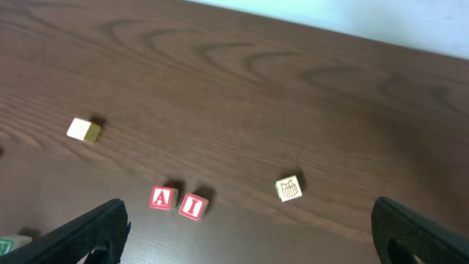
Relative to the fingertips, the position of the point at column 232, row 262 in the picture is lower.
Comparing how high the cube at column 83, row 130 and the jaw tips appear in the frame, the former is higher.
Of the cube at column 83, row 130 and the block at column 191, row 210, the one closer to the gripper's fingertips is the block.
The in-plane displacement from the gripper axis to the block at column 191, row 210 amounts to 7.8 cm left and 18.7 cm down.
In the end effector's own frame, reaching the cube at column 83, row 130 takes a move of 26.0 cm left, 10.2 cm down and 28.4 cm forward.
